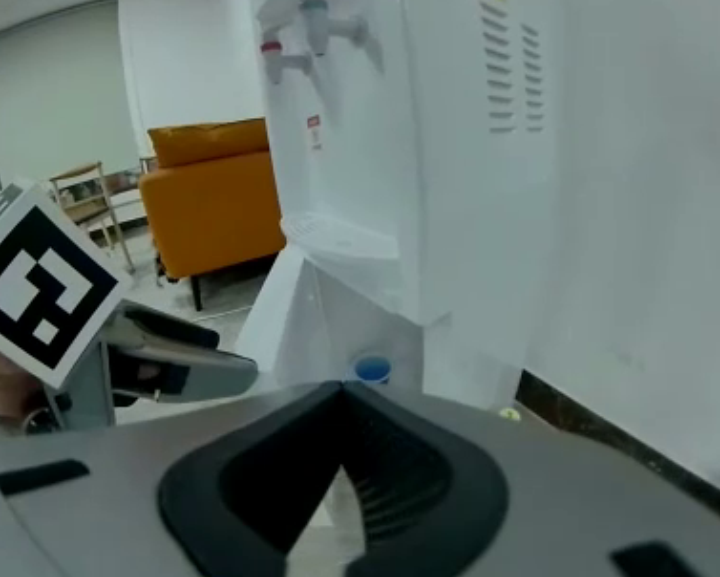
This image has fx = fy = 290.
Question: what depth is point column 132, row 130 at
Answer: About 212.7 cm

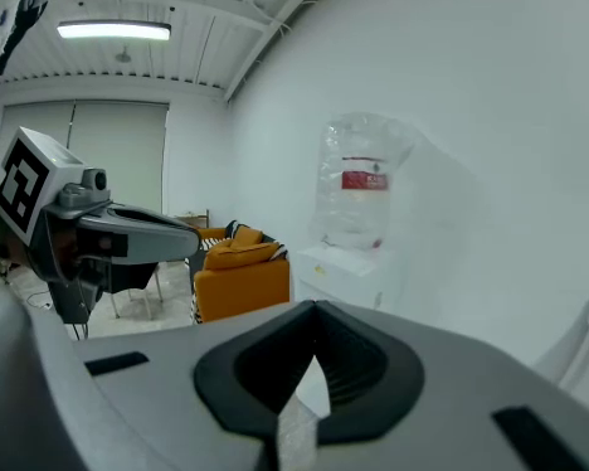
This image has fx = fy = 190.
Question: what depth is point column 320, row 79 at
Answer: About 96.0 cm

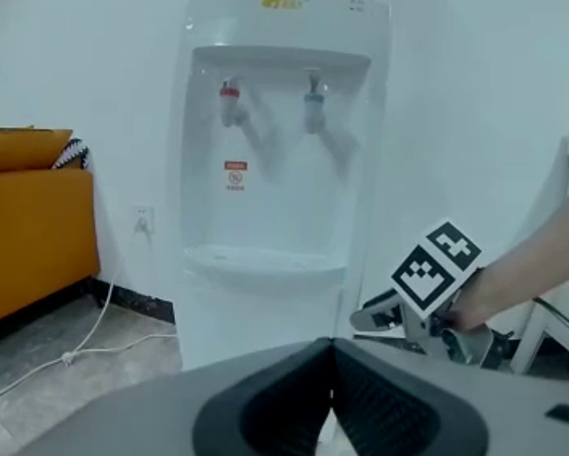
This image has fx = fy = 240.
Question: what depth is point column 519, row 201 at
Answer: About 51.7 cm

